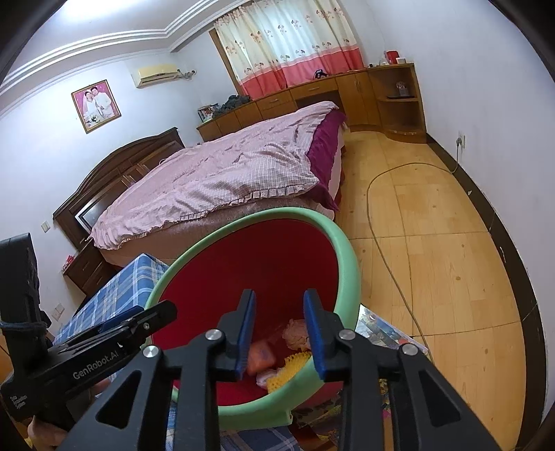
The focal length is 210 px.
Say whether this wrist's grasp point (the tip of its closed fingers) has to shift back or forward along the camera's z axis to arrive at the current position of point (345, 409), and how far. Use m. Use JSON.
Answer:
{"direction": "back", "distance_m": 0.082}

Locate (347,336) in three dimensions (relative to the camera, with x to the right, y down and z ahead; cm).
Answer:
(2.8, 3.8, 7.7)

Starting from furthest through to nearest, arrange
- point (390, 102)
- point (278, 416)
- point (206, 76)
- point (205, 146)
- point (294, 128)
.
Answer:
point (206, 76) > point (205, 146) > point (390, 102) > point (294, 128) > point (278, 416)

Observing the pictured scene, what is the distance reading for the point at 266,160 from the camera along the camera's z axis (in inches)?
24.99

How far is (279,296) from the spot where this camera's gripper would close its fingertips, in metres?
0.23

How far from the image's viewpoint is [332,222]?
0.20 metres

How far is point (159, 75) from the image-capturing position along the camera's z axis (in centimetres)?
205.7

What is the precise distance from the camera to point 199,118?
10.115 ft

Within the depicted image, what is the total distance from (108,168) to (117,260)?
3.987 feet

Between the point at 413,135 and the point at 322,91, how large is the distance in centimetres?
130.3

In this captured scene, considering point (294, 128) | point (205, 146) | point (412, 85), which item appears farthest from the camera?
point (205, 146)

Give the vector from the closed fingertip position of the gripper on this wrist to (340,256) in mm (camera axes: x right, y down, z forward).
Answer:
(48, -25, 33)

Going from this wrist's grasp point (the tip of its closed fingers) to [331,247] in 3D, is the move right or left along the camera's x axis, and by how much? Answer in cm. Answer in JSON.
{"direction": "right", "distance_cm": 4.8}

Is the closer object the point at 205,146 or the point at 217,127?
the point at 205,146

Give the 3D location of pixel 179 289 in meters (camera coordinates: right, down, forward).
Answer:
(-0.137, 0.066, 0.266)

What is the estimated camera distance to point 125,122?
6.156ft

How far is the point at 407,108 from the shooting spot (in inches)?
60.14

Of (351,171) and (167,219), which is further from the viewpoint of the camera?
(351,171)

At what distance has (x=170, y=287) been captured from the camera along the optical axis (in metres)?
0.26

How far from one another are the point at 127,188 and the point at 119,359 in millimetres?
2501

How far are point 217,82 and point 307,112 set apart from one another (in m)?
2.49

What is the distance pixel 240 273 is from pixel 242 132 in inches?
71.90

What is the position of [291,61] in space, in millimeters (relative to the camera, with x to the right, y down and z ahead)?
(180, -2507, 2187)

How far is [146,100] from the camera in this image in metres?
2.10

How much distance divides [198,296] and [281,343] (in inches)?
7.25

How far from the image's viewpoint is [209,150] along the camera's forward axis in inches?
67.02

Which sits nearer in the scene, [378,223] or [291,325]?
[291,325]
